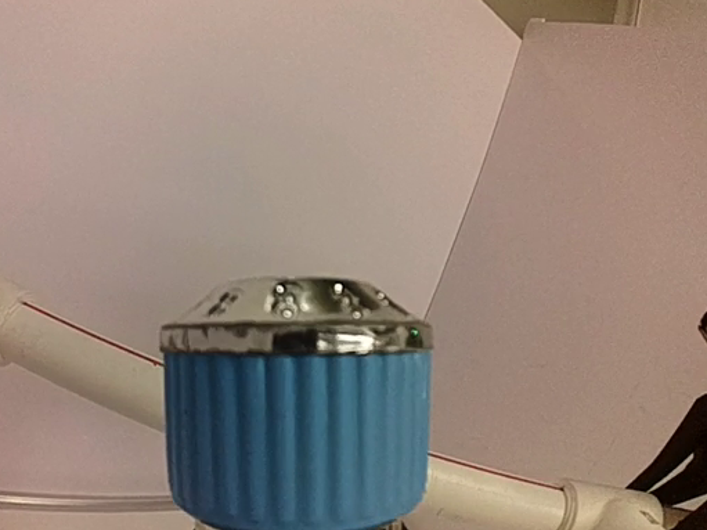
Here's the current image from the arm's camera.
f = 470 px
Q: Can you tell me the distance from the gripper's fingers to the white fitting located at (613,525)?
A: around 14.8 cm
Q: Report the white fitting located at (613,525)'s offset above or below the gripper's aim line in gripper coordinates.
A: 7.4 cm down
